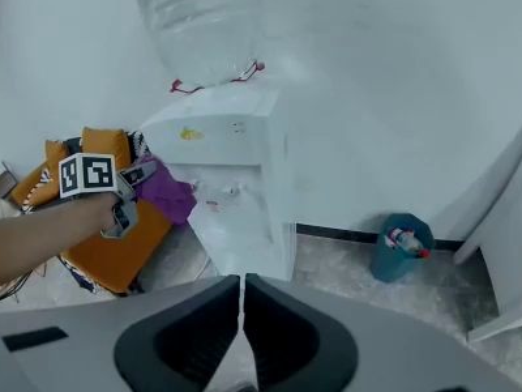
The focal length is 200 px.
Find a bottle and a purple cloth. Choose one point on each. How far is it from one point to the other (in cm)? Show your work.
Bottle: at (401, 239), depth ≈ 66.9 cm
Purple cloth: at (175, 200), depth ≈ 47.2 cm
Difference across the image ≈ 83.0 cm
Depth difference = 66.9 - 47.2 = 19.7 cm
Distance = sqrt(difference across the image^2 + depth difference^2) = sqrt(83.0^2 + 19.7^2) = 85.3 cm
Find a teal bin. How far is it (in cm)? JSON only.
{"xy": [390, 263], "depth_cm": 65.7}
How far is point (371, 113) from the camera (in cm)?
55.6
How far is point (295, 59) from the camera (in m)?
0.538
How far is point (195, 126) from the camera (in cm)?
35.8
